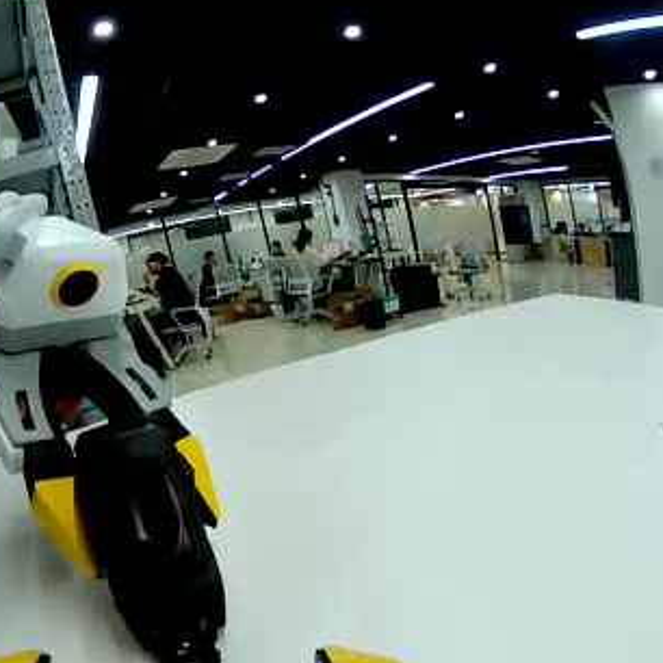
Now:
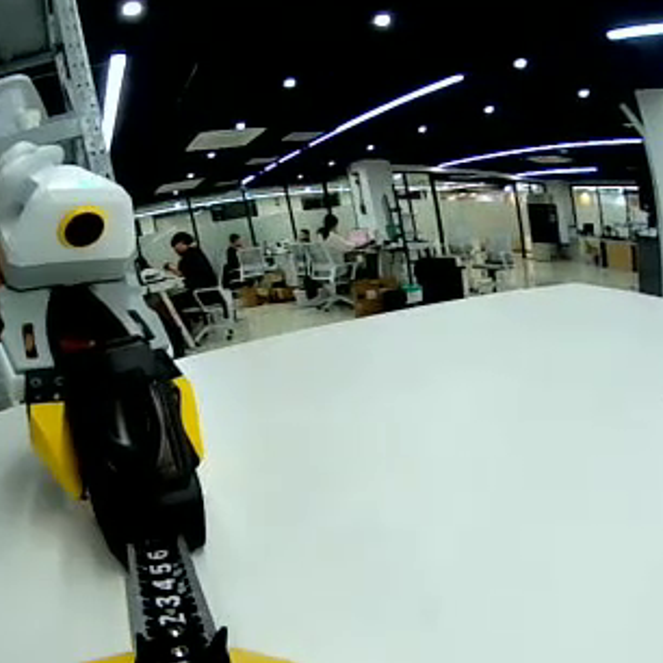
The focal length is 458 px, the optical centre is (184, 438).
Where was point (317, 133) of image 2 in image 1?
[289, 146]
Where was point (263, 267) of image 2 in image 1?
[239, 283]
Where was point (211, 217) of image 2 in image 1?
[185, 235]
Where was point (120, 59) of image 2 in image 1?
[92, 81]
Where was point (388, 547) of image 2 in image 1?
[400, 610]
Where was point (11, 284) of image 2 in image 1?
[1, 347]
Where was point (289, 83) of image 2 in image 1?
[260, 98]
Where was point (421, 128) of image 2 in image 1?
[392, 137]
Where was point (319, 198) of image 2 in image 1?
[292, 211]
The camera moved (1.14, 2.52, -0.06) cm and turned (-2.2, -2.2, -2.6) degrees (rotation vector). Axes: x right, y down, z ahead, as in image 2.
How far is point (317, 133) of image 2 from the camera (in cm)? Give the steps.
In image 1: (289, 146)
Lens distortion: too large to triangulate
Estimated depth ~ 452.8 cm
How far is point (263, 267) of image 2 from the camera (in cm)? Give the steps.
In image 1: (239, 283)
Lens distortion: too large to triangulate
Estimated depth ~ 534.6 cm
